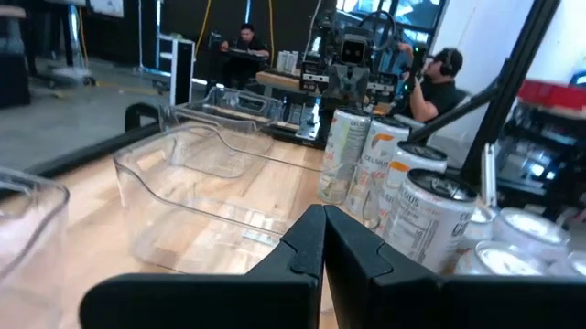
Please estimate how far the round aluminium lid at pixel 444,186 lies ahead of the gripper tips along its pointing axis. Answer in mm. 137 millimetres or so.
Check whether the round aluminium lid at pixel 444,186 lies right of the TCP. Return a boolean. True
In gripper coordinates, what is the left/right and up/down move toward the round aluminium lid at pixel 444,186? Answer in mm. Move 117 millimetres right and 46 millimetres down.
